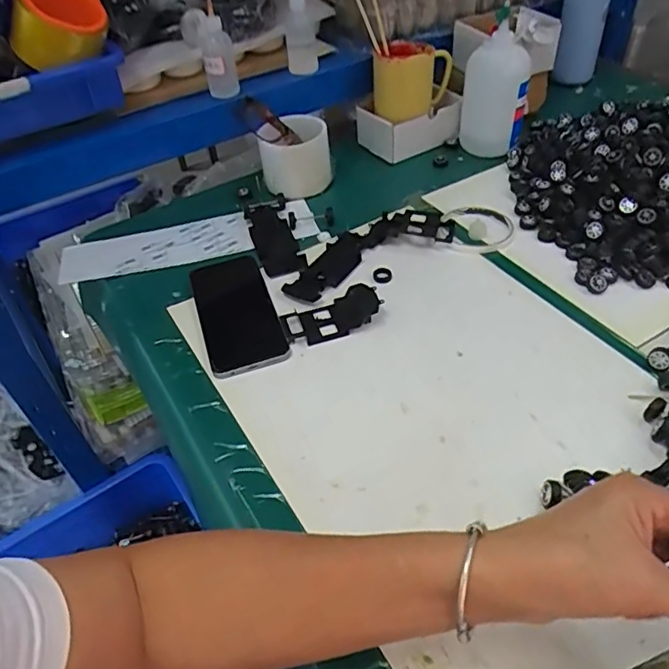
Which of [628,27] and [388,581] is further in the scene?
[628,27]

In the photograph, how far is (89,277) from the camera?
62.8 centimetres

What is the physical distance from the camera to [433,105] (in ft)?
2.524

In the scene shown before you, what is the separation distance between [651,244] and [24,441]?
1176 mm

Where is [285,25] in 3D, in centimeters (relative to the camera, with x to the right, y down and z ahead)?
(-6.1, -38.5, 70.1)

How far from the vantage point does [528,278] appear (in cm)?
58.7

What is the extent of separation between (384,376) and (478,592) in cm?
23.6

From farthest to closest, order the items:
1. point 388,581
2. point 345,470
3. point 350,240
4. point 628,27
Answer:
point 628,27
point 350,240
point 345,470
point 388,581

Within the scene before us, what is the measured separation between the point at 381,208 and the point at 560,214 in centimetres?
20.0

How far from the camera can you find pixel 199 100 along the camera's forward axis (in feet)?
2.308

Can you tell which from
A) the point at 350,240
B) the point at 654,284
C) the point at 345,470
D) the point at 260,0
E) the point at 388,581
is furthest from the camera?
the point at 260,0

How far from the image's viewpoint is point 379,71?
0.725 metres

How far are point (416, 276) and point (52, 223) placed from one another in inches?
53.36

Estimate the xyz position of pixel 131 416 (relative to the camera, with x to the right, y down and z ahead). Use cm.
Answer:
(-34.0, 13.7, 94.2)

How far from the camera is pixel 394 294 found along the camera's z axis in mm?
563

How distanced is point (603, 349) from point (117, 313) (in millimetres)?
519

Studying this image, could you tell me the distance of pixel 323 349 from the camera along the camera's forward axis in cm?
53.4

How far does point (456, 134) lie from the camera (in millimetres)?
775

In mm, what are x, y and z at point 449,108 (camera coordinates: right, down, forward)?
(153, -301, 750)

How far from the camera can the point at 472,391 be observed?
1.590 ft

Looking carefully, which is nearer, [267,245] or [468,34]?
[267,245]

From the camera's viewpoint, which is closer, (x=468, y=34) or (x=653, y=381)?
(x=653, y=381)

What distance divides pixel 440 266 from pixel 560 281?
122 mm
